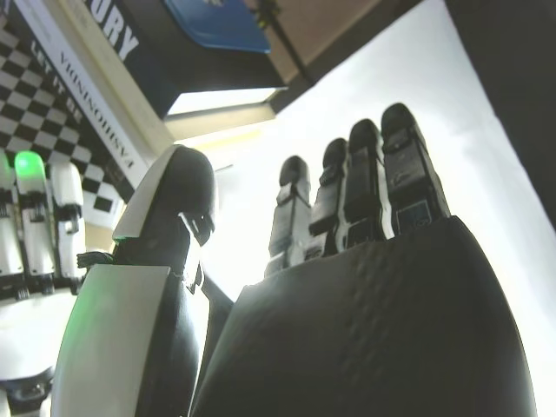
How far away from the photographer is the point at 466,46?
354mm

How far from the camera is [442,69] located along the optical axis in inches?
14.66

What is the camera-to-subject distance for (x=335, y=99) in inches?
17.35

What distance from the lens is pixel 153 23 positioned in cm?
21.1

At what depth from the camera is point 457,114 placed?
0.385 metres

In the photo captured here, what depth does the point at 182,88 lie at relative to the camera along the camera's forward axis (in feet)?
0.675

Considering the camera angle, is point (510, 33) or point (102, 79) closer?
point (102, 79)

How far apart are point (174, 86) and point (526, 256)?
497 millimetres

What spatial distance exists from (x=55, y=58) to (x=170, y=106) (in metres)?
0.128

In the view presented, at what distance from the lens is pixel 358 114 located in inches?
17.15

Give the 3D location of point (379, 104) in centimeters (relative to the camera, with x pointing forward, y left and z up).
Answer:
(41.9, -12.0, 17.1)

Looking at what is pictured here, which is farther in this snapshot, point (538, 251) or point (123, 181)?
point (538, 251)

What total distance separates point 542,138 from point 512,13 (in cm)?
15.4

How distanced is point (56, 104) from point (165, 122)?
13.1 centimetres

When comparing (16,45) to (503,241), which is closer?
(16,45)

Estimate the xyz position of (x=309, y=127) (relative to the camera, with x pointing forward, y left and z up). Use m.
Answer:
(0.476, -0.020, 0.157)

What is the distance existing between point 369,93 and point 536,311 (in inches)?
16.70

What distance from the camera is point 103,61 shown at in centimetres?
22.0

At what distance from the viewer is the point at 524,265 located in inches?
16.67

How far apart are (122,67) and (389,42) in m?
0.331

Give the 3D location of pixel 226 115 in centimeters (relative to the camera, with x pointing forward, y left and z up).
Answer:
(27.7, 6.9, 10.3)
